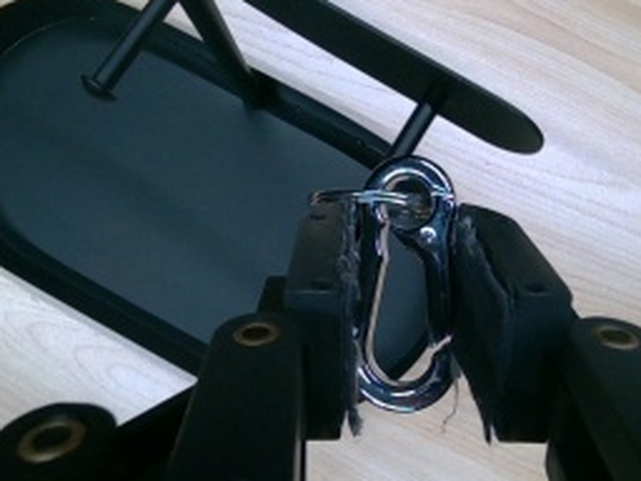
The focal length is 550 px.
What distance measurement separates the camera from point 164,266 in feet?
1.035

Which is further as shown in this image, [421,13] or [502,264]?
[421,13]

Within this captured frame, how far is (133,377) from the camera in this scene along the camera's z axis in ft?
1.031

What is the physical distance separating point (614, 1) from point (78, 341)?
368mm

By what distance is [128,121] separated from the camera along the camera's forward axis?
0.321m

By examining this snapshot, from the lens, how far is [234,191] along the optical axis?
1.032ft

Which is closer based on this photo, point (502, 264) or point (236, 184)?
point (502, 264)

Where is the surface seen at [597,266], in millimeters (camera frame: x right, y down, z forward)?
(157, 15, 298)

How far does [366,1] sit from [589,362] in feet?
0.967

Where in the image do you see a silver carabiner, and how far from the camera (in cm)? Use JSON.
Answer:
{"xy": [406, 306], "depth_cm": 30.2}

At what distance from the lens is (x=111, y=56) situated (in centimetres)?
12.7

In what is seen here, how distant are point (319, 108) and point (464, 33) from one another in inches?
3.82

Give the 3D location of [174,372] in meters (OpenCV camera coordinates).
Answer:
(-0.082, 0.074, 0.313)

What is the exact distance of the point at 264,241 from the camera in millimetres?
312

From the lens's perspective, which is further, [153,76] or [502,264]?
[153,76]

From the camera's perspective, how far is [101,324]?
12.28 inches

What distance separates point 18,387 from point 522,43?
13.74 inches

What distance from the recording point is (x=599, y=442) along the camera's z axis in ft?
0.197
